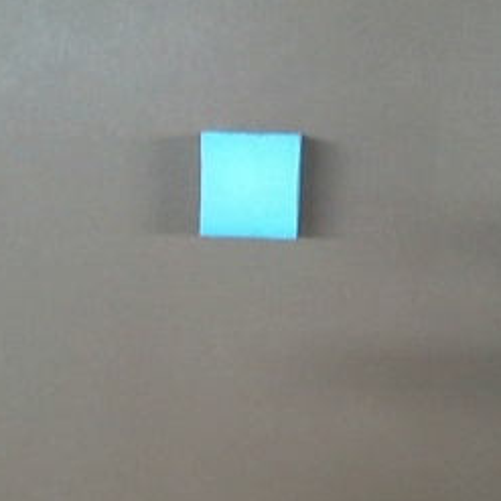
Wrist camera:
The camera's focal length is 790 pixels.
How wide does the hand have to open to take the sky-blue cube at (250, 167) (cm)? About 5.8 cm, judging by the image.
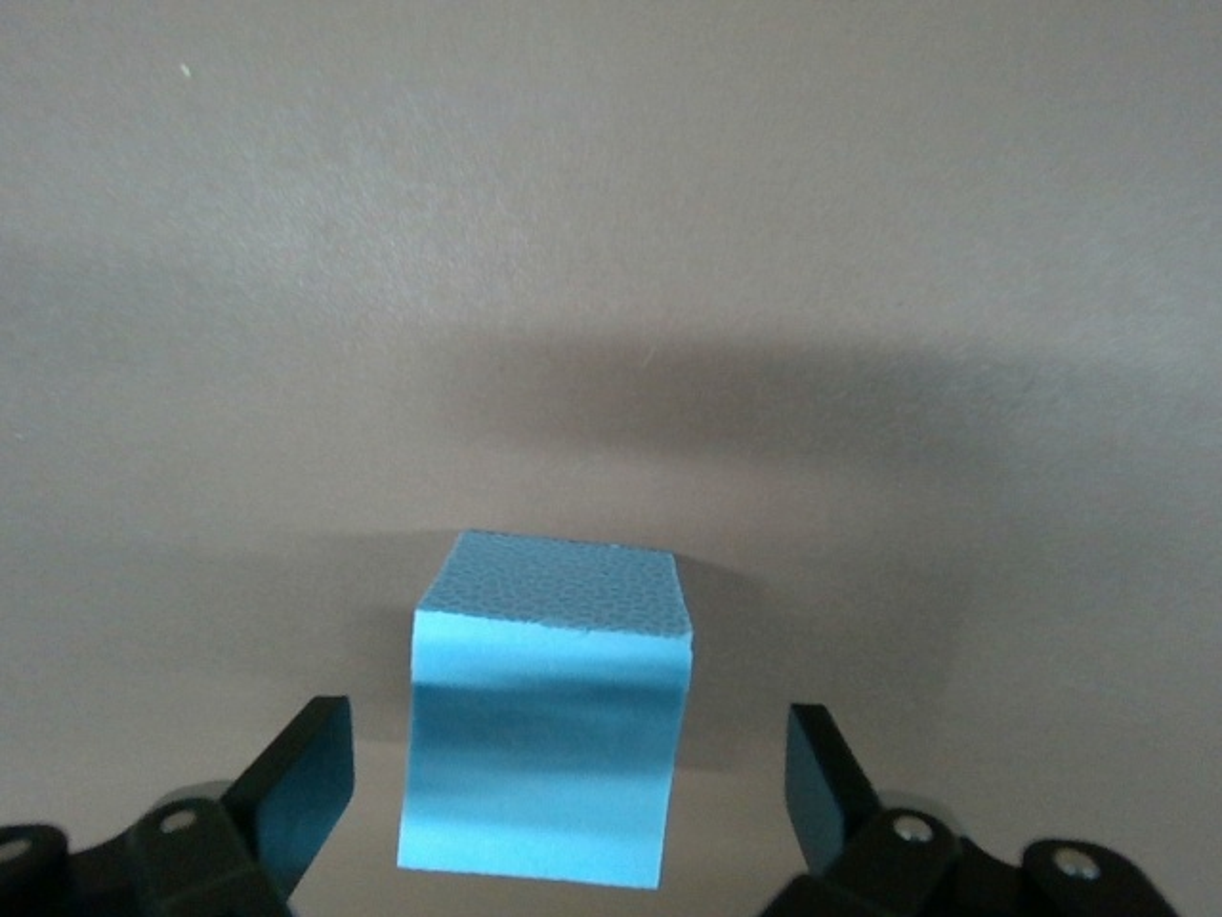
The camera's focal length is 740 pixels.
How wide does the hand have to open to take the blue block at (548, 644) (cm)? About 5.3 cm, judging by the image.
